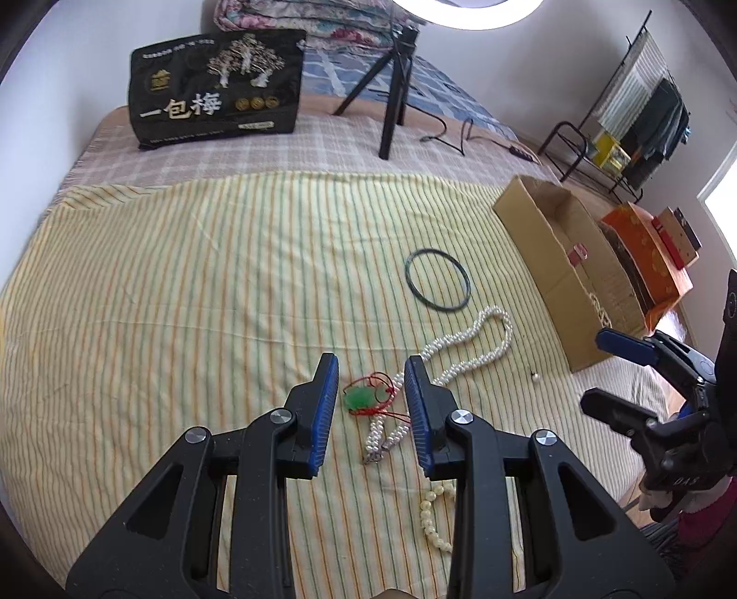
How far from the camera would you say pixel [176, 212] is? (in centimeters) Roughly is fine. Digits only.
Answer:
22
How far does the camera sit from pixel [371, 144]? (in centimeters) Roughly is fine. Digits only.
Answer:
37
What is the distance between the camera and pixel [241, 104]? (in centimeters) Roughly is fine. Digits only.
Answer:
27
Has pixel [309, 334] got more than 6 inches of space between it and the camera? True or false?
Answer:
true
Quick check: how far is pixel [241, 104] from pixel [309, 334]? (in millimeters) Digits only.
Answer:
300
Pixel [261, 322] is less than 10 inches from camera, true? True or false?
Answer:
true
